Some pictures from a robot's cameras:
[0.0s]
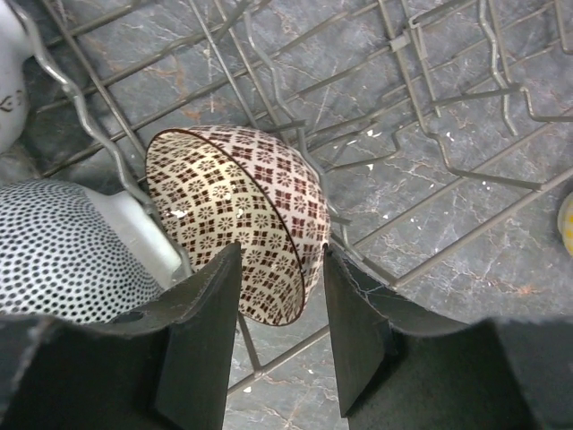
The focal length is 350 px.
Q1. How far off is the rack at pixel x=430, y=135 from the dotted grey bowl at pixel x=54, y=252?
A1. 26cm

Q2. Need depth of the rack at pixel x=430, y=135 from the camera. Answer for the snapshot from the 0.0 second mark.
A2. 27cm

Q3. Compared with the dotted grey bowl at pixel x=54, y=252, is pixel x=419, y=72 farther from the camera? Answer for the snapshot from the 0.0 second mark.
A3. Yep

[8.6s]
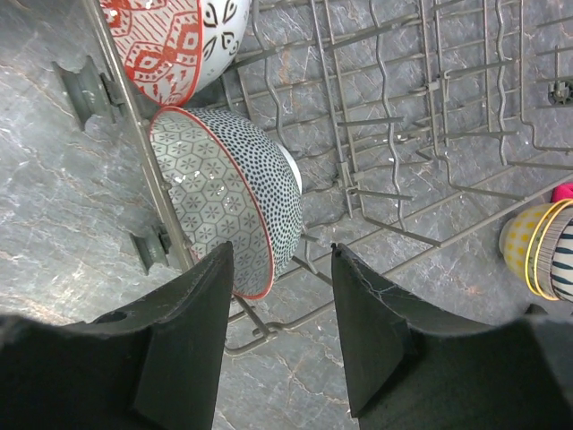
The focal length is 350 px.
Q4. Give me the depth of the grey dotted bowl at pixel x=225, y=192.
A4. 16cm

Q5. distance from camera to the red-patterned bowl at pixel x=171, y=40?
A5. 14cm

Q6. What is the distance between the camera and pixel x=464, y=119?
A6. 37cm

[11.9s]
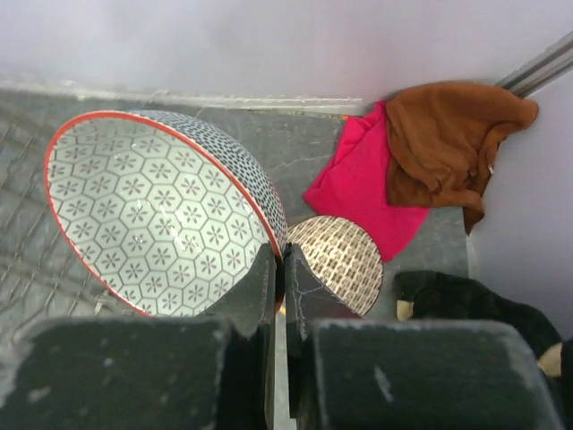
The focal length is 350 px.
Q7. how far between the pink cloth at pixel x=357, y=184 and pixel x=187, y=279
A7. 37cm

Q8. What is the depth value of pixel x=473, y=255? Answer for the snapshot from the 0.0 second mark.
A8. 32cm

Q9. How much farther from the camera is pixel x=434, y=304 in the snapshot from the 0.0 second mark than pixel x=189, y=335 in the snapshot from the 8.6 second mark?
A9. 24cm

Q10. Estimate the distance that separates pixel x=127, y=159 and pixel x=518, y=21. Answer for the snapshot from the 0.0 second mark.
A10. 31cm

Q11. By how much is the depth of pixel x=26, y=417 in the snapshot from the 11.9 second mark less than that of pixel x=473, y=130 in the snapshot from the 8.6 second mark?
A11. 35cm

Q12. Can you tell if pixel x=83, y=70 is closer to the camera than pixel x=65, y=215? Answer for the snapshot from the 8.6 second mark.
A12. Yep

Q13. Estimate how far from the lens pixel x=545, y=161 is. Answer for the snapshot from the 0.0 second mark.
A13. 32cm

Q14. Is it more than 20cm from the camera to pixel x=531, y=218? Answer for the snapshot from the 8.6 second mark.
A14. Yep

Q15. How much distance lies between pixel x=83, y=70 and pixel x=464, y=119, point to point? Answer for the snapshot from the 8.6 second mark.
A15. 36cm

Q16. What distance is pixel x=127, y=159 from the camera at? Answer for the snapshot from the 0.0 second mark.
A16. 22cm

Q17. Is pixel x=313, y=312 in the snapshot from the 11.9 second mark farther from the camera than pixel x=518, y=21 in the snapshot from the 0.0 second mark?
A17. Nope

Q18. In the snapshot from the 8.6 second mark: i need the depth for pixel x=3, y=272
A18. 21cm

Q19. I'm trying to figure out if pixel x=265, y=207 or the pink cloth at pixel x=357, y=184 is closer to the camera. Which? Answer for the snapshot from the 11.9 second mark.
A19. Pixel x=265, y=207

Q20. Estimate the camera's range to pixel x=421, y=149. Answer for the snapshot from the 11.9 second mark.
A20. 51cm

